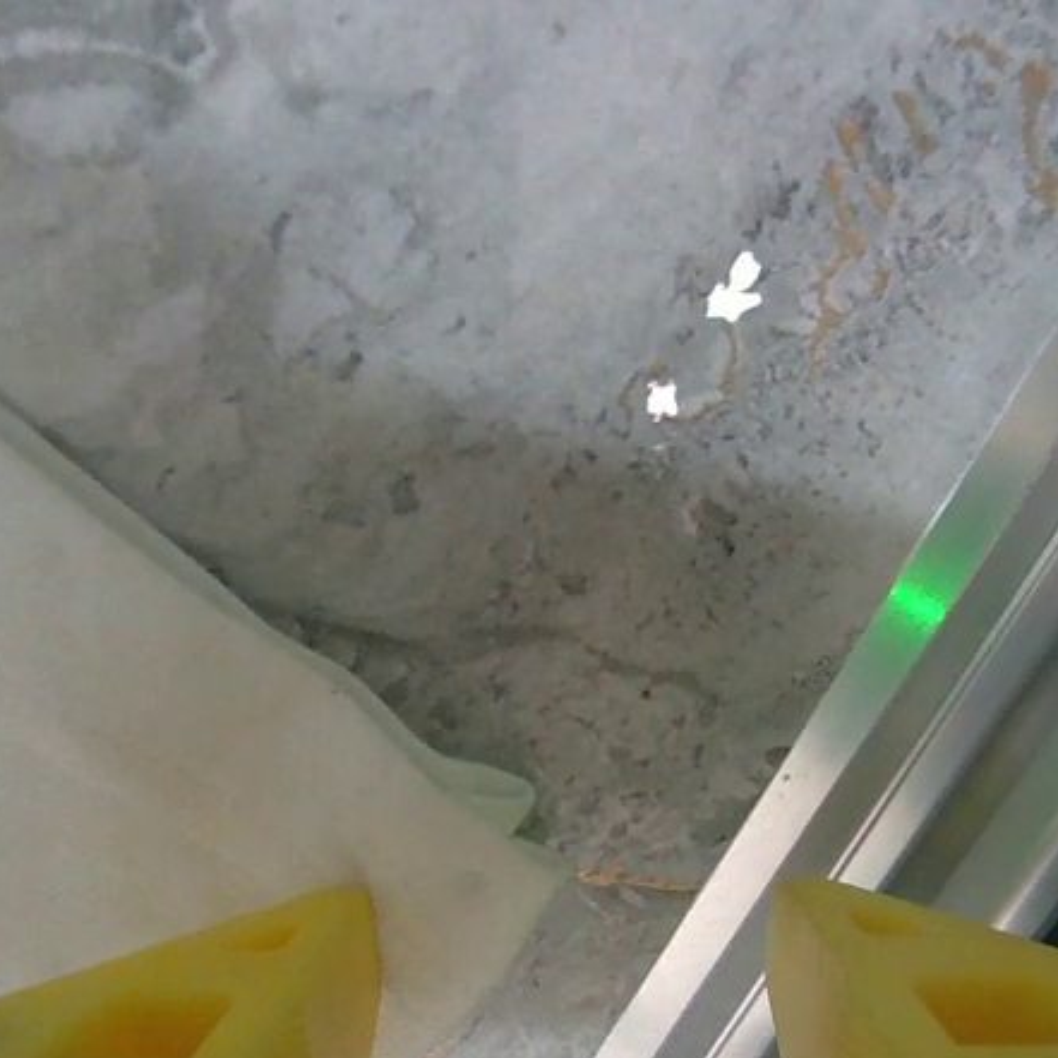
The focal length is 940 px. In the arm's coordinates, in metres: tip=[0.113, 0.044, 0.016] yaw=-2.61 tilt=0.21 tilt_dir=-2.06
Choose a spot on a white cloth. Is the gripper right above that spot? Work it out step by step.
White cloth: pixel (68, 761)
Going straight down, the gripper lands at: (557, 869)
Error right in the picture ≈ -0.047 m
Error up in the picture ≈ 0.021 m
Picture right, in the arm's axes = (cos(yaw), sin(yaw)) = (cos(-2.61), sin(-2.61)) = (-0.862, -0.507)
Picture up, in the arm's axes = (-sin(yaw), cos(yaw)) = (0.507, -0.862)
Move = error right × picture right + error up × picture up = -0.047 × (-0.862, -0.507) + 0.021 × (0.507, -0.862) = (0.051, 0.006) m
New position = tip + move = (0.113, 0.044) + (0.051, 0.006) = (0.164, 0.050) m
Length of the move = √(0.051² + 0.006²) = 0.051 m
Lined up (within 0.02 m)? 0.051 ≥ 0.02, so no
